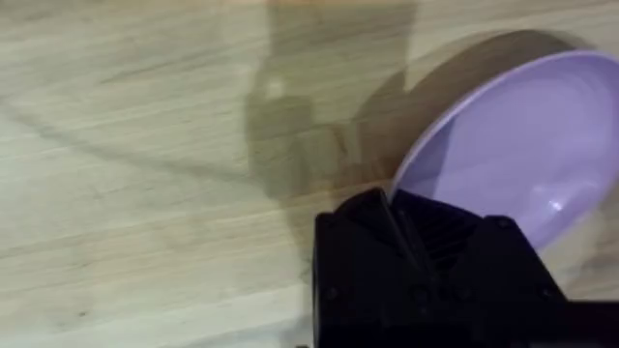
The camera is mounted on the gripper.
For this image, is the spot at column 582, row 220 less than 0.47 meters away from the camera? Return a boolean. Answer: True
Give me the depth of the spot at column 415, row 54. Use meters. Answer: 0.190
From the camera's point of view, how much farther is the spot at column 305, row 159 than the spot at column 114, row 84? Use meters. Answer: 0.042
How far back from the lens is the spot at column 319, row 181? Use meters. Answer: 0.229
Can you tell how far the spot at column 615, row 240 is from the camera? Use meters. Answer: 0.314
